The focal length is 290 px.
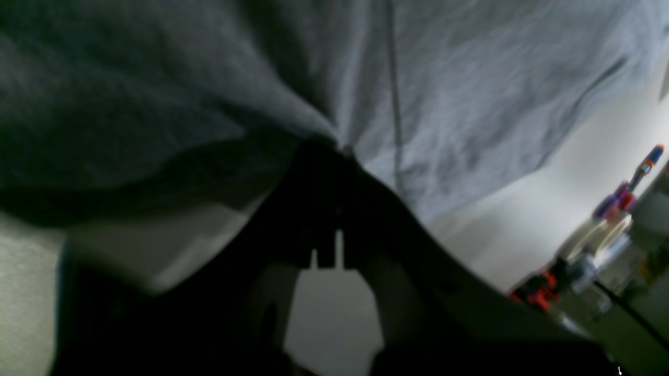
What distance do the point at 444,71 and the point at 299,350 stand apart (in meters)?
0.23

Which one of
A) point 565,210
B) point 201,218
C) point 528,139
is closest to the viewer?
point 201,218

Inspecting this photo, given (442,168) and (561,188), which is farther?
(561,188)

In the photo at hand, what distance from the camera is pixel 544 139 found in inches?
9.08

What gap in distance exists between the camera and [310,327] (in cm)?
21.8

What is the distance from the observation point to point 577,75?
19.8cm

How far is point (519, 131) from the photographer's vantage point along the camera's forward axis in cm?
20.2

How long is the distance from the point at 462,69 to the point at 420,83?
0.088 ft

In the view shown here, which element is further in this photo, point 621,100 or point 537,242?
point 537,242

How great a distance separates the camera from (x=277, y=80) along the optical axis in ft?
0.32

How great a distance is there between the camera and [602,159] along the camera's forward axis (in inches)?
15.03

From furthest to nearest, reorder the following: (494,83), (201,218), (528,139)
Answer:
(528,139) → (494,83) → (201,218)

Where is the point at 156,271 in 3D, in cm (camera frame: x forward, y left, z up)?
(11.3, 7.1, -3.3)

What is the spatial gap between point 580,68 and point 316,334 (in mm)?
275

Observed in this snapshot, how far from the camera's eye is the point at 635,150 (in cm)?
46.6

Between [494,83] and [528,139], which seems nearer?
[494,83]

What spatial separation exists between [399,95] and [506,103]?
3.50 inches

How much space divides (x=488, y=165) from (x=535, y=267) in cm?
49.5

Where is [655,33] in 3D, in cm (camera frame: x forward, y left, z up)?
(22.5, -25.9, 12.6)

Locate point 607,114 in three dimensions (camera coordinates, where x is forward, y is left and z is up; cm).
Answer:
(28.6, -27.5, 7.5)

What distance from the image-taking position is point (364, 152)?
0.13 m

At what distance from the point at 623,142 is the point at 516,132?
330 millimetres

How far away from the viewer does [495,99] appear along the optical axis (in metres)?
0.17
